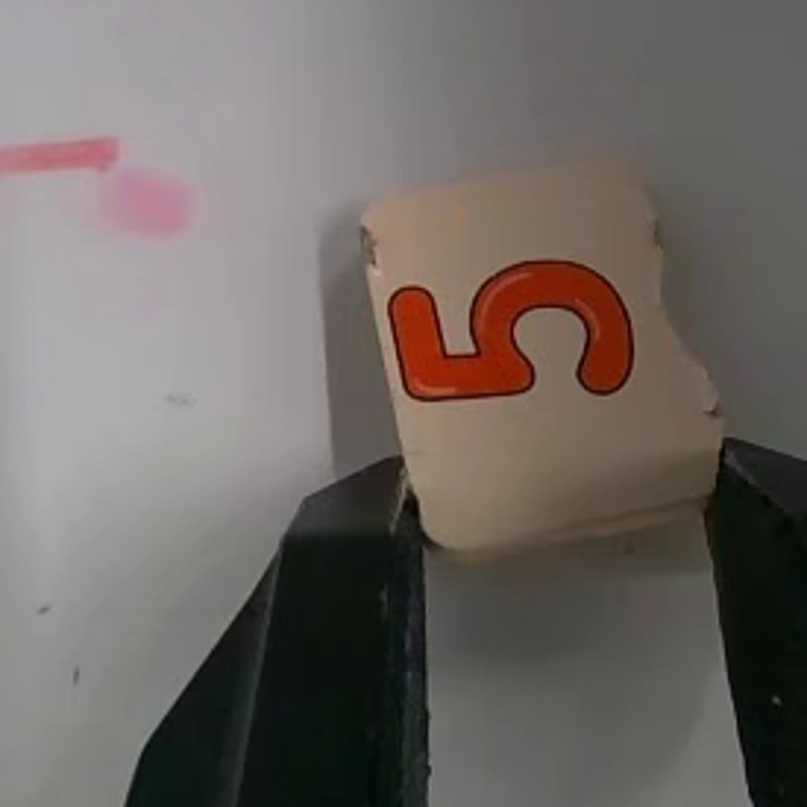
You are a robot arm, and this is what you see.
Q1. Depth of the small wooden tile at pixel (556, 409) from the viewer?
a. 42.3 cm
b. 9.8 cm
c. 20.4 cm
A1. b

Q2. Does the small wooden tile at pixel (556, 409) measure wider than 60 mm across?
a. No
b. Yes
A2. a

